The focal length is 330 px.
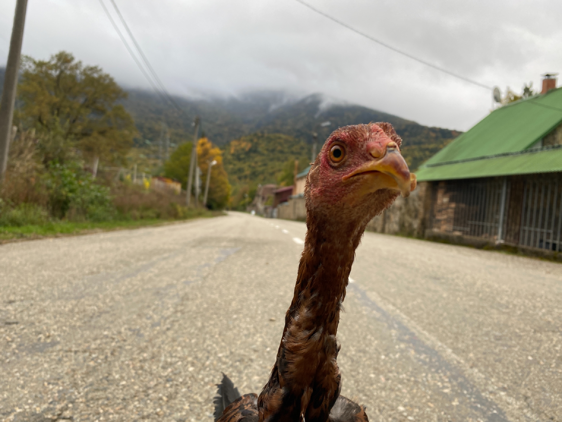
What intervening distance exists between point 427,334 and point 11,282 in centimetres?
444

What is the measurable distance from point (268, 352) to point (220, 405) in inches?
39.1

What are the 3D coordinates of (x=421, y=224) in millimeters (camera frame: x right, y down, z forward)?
(6995, 669, 16203)

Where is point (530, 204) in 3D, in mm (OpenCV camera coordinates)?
(8475, -234, 11062)

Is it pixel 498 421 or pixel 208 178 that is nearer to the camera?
pixel 498 421

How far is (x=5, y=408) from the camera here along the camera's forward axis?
1533 millimetres

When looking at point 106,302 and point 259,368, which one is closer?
point 259,368

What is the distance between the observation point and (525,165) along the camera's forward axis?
1059cm

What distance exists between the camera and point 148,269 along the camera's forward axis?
16.3ft

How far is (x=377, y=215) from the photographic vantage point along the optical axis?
38.9 inches

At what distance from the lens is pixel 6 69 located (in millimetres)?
8070

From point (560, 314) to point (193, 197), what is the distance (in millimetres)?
39452

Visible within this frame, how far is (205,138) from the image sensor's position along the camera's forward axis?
1989 inches

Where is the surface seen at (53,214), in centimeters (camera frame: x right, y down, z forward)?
(-742, 10, 1064)

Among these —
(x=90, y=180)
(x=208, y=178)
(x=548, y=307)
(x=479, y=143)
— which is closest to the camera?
(x=548, y=307)

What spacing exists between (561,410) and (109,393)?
245cm

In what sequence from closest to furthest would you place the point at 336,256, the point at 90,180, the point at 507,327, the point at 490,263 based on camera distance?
the point at 336,256
the point at 507,327
the point at 490,263
the point at 90,180

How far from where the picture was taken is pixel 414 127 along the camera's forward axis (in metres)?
22.6

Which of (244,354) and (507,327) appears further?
(507,327)

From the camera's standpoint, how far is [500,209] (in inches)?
473

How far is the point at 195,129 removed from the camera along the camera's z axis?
1118 inches

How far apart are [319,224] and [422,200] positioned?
16646 millimetres

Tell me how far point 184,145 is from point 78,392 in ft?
162
